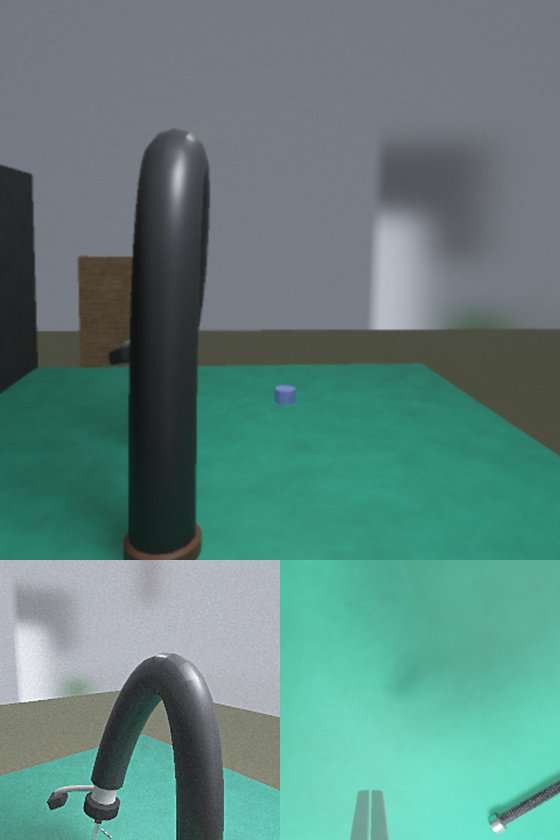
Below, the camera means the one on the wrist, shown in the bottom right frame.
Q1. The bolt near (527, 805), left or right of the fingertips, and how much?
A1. 7.4cm right

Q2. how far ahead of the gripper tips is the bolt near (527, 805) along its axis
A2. 2.1cm

